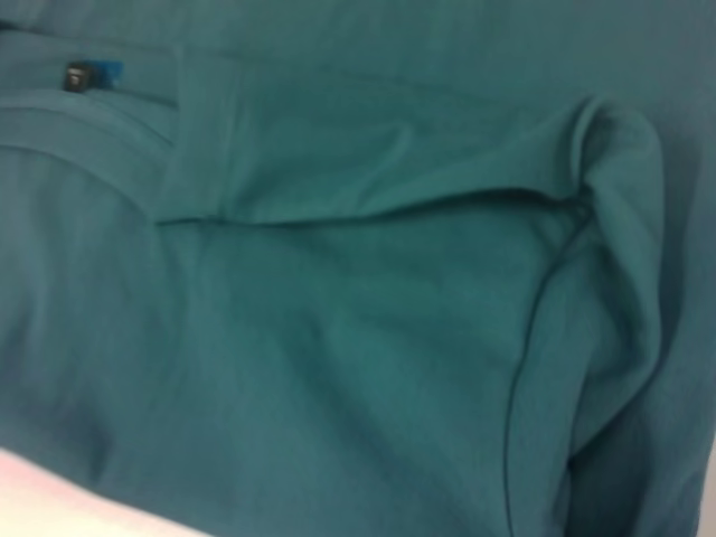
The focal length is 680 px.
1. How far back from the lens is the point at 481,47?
10.9 in
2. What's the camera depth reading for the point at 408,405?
8.9 in
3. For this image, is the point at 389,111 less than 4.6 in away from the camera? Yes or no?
No
